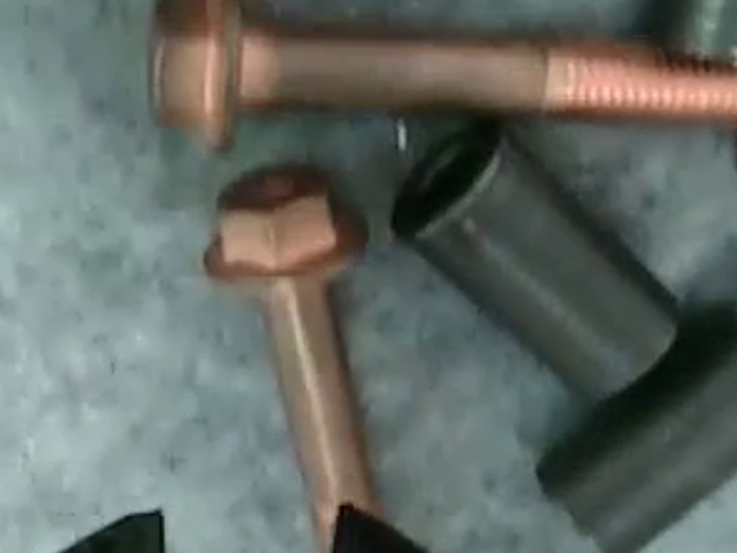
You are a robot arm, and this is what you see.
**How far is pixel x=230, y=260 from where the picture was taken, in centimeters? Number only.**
13.6

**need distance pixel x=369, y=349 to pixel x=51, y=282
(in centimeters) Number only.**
4.5

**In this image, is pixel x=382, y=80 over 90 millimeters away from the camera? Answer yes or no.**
yes

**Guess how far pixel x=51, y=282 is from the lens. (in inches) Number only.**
5.8

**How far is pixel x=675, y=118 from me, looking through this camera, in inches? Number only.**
5.6

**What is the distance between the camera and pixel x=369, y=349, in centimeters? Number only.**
15.8

